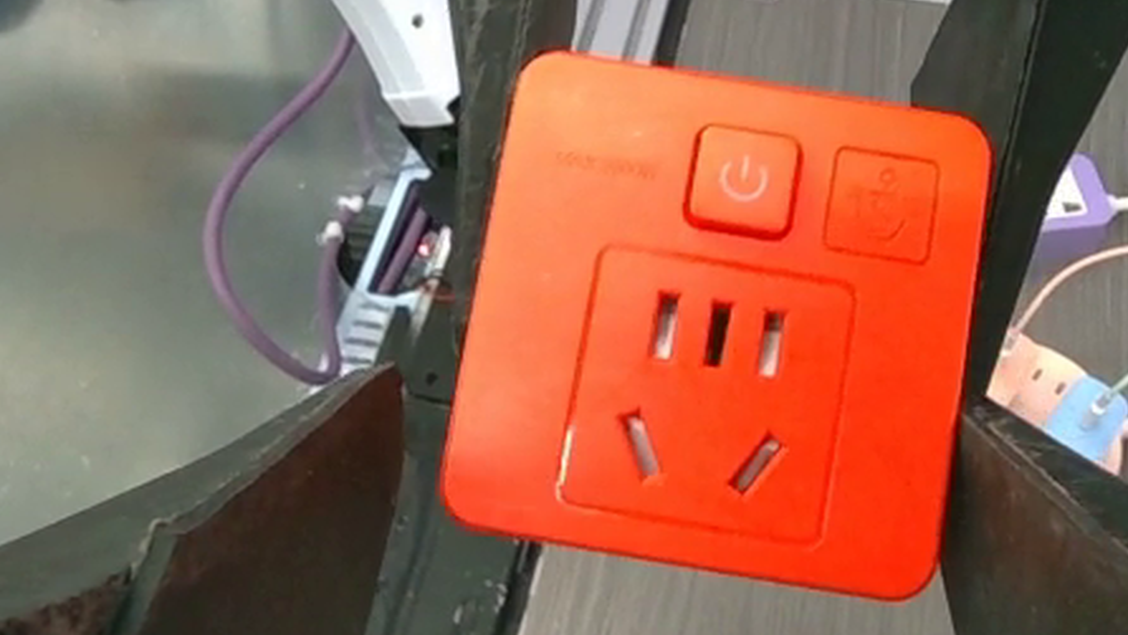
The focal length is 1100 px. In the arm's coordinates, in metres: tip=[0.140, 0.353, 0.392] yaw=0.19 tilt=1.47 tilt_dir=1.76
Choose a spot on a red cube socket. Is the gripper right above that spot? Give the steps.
Red cube socket: at (727, 279)
Going straight down, the gripper lands at: (661, 399)
Gap right in the image ~ 0.008 m
Gap up in the image ~ 0.003 m
Image right, in the arm's axes = (cos(yaw), sin(yaw)) = (cos(0.19), sin(0.19)) = (0.982, 0.189)
Image up, in the arm's axes = (-sin(yaw), cos(yaw)) = (-0.189, 0.982)
Move = gap right * image right + gap up * image up = 0.008 * (0.982, 0.189) + 0.003 * (-0.189, 0.982) = (0.007, 0.004) m
Goal = tip + move = (0.140, 0.353) + (0.007, 0.004) = (0.147, 0.357) m
Distance to move = sqrt(0.007**2 + 0.004**2) = 0.008 m
Lined up (within 0.02 m)? 0.008 < 0.02, so yes
